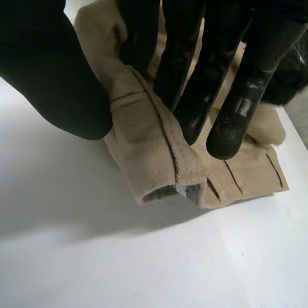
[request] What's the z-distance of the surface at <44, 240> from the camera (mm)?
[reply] about 276mm
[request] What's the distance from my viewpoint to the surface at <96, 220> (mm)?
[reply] about 313mm
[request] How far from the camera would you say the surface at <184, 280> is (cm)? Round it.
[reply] about 35cm
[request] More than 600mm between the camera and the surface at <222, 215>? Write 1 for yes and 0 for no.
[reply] 0
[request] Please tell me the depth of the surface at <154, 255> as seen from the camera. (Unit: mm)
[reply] about 337mm
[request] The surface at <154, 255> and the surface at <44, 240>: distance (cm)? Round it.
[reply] about 14cm
